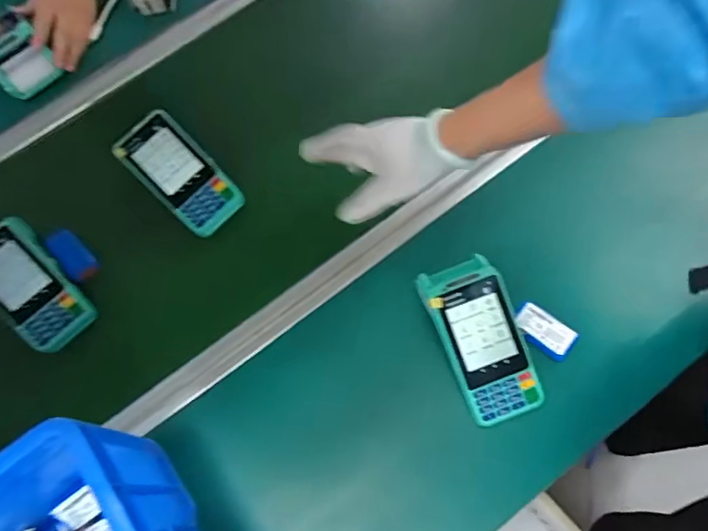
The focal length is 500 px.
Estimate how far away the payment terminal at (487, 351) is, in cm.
51.4
